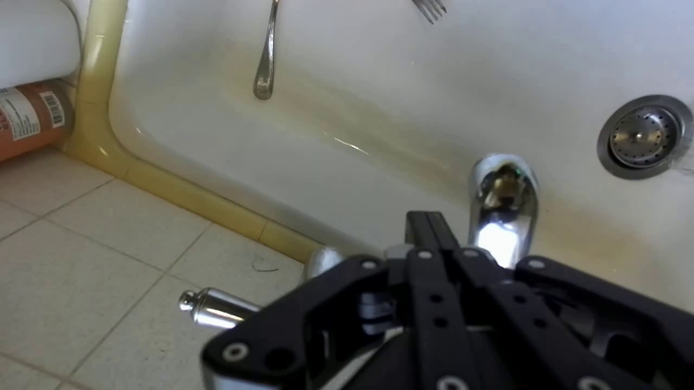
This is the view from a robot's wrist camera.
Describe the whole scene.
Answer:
A white sink with a metal drain and a chrome faucet is seen from above, with a fork and another metal utensil lying in it. Pale tiles with a yellow tile border surround the sink, and an orange container and a white object sit at the left. A black gripper reaches in from the bottom of the view.
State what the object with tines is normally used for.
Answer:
Picking up and eating food
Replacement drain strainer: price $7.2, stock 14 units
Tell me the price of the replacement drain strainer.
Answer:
$7.2
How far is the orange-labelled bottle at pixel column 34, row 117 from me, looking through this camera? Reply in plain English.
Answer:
Along the camera's viewing axis, the orange-labelled bottle at pixel column 34, row 117 is 13.8 in out.
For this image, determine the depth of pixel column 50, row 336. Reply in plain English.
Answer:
The scene depth at pixel column 50, row 336 is 10.1 in.
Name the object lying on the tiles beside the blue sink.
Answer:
The sink is white, not blue, and an orange container with a white label lies on the tiles beside it.
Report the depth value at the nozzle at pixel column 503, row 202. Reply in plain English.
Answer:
In this image, the depth of the nozzle at pixel column 503, row 202 is roughly 6.7 in.
